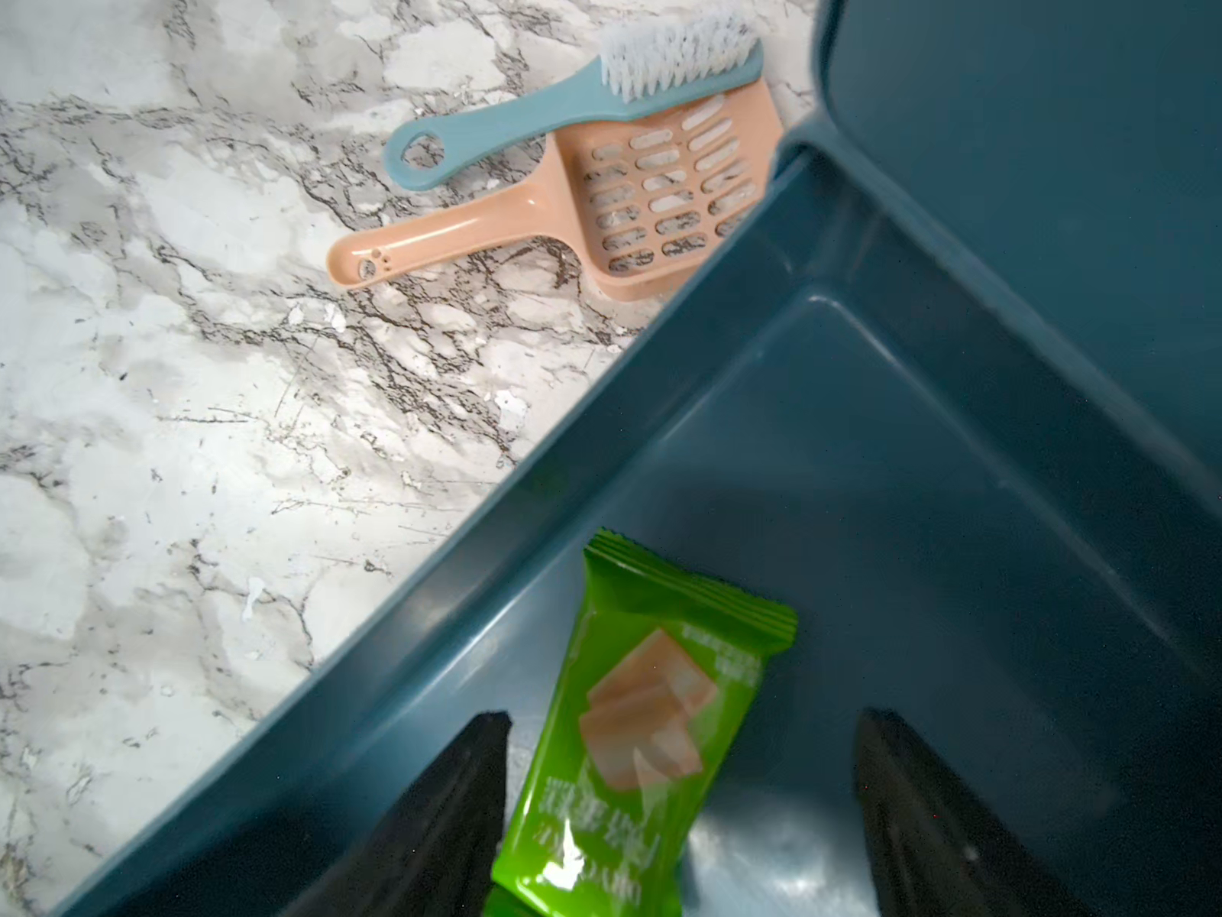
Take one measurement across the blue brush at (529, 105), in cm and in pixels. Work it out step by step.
Physical size ≈ 15.9 cm
Endpoints: (384, 153), (752, 32)
Size in the image = √((752 − 384)² + (153 − 32)²) = 387 px
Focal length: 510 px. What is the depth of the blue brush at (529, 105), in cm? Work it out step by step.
Distance from the camera = focal length × physical size ÷ size in the image = 510 × 15.9 ÷ 387 = 21.0 cm
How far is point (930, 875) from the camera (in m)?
0.069
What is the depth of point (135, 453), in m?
0.215
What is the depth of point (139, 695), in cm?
19.8
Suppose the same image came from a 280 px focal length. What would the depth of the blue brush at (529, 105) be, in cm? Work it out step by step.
Distance from the camera = focal length × physical size ÷ size in the image = 280 × 15.9 ÷ 387 = 11.5 cm
